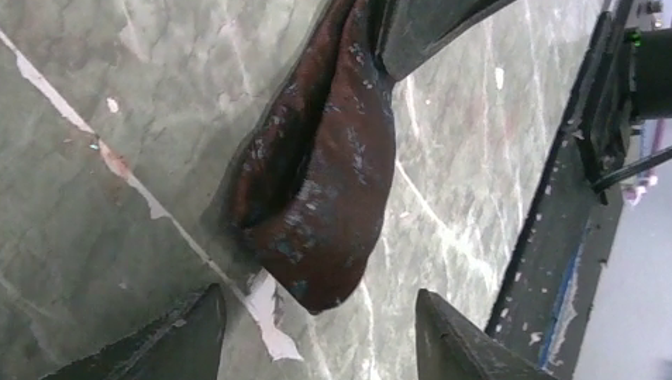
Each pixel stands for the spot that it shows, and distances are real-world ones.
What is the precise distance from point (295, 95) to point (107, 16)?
0.06 m

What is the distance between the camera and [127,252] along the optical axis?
0.14 meters

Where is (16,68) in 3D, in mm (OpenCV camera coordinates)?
(-60, -23, 116)

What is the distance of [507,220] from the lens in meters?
0.30

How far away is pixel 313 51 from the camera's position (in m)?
0.18

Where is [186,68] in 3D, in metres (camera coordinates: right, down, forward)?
(-0.036, -0.029, 0.148)

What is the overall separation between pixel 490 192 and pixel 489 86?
0.05m

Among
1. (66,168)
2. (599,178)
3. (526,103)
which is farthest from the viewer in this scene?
(599,178)

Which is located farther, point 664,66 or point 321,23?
point 664,66

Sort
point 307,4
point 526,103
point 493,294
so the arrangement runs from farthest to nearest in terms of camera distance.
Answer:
point 526,103, point 493,294, point 307,4

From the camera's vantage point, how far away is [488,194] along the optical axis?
11.09 inches

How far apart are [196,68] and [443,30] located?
0.08 meters

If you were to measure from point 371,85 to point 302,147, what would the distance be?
28 mm

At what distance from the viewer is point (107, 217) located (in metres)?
0.13

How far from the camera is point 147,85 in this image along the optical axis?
13.9cm

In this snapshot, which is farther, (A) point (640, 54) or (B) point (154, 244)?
(A) point (640, 54)

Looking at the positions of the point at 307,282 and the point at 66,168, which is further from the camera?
the point at 307,282

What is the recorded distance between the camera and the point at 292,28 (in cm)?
17.7

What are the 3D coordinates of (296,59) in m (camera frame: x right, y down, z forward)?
(-0.011, -0.037, 0.179)

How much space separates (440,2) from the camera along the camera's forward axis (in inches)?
7.42

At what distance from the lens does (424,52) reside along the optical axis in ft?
0.64

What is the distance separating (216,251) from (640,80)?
367 millimetres

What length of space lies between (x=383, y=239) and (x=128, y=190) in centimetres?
10.2
